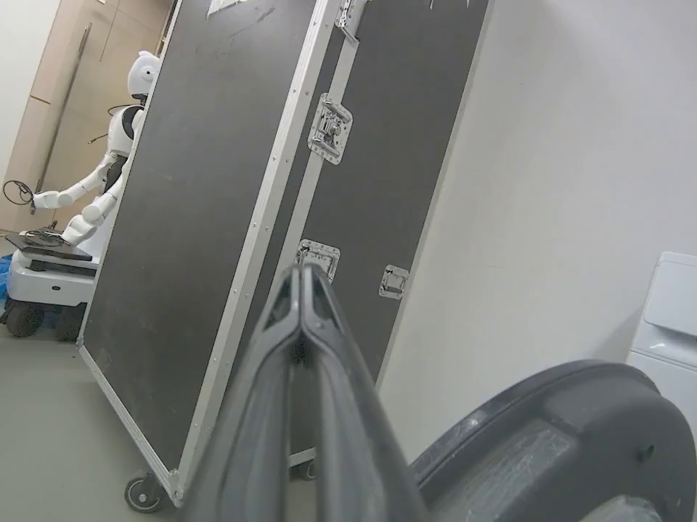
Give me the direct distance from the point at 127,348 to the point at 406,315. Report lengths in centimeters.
~92.3 centimeters
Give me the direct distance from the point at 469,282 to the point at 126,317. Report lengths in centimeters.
~108.6 centimeters
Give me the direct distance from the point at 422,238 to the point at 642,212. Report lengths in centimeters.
~58.0 centimeters
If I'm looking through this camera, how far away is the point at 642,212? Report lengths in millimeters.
~922 millimeters
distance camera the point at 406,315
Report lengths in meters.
~1.296 meters
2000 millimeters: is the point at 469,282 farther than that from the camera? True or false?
false
